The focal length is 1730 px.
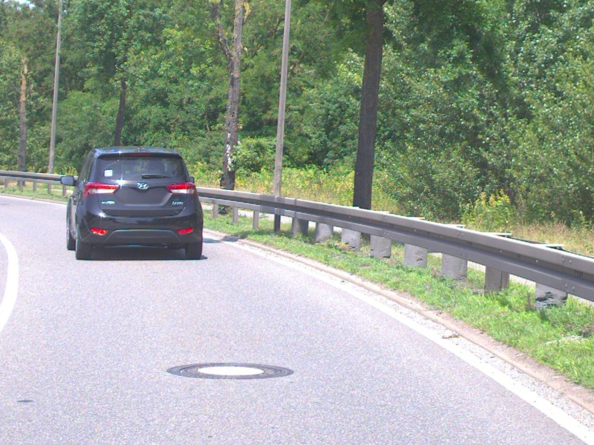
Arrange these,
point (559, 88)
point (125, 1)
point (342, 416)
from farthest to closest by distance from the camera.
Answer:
point (125, 1), point (559, 88), point (342, 416)

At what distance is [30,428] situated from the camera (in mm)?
9534

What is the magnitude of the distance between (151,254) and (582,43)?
15.3 meters

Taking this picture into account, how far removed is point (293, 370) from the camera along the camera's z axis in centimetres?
1192

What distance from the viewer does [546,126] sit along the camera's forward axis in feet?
115

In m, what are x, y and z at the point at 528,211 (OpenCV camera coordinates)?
(4.71, -0.22, 35.28)

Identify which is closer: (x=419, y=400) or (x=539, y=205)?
(x=419, y=400)

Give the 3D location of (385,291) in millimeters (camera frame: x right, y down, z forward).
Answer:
(938, 732, 18340)

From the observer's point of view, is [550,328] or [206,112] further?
[206,112]

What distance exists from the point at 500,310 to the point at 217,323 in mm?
2469

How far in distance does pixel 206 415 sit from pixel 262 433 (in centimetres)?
62

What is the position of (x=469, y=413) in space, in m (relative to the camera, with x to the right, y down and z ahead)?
(1.01, 1.11, 10.10)

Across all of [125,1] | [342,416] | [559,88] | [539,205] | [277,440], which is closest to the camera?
[277,440]

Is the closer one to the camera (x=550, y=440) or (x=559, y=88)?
(x=550, y=440)

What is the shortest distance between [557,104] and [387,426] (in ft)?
83.6

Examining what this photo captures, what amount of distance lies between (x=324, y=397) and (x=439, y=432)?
1.46m

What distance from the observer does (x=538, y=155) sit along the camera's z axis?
115ft

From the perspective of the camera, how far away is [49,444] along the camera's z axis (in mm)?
8935

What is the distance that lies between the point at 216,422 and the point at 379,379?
2097mm

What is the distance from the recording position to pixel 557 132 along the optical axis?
34678 mm

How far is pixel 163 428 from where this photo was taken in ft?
31.0

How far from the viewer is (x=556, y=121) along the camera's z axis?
112 ft

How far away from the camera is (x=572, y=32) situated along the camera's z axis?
37355 mm
